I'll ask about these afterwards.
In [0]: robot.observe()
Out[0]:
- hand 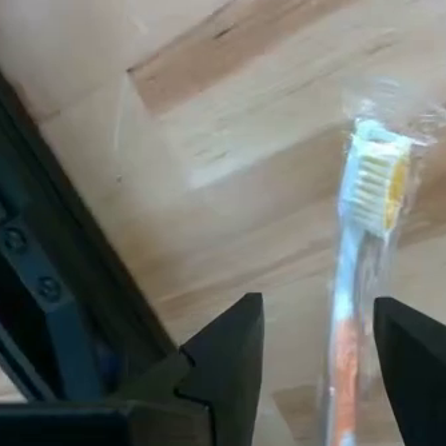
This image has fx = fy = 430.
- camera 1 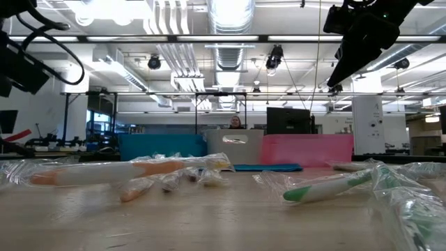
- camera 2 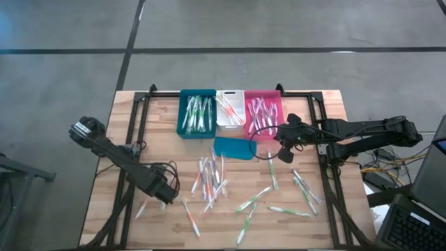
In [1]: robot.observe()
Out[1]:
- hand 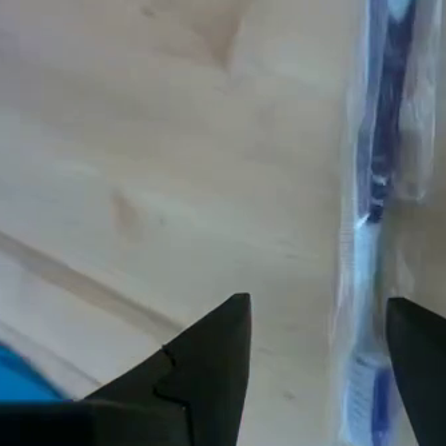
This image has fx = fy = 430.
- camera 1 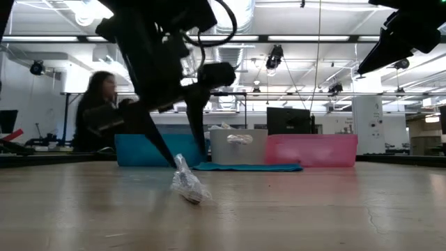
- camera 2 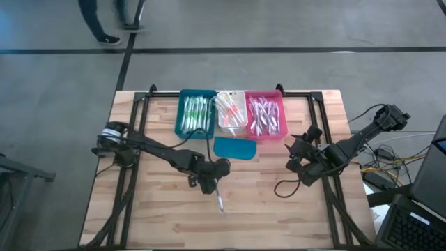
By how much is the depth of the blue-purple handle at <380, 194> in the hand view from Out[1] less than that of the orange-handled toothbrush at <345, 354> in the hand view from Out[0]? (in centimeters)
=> 4.4
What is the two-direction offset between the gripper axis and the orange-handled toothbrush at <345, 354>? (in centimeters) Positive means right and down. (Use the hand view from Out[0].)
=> (+1.4, +4.1)
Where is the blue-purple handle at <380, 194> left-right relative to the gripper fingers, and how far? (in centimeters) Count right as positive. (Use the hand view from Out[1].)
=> +1.7
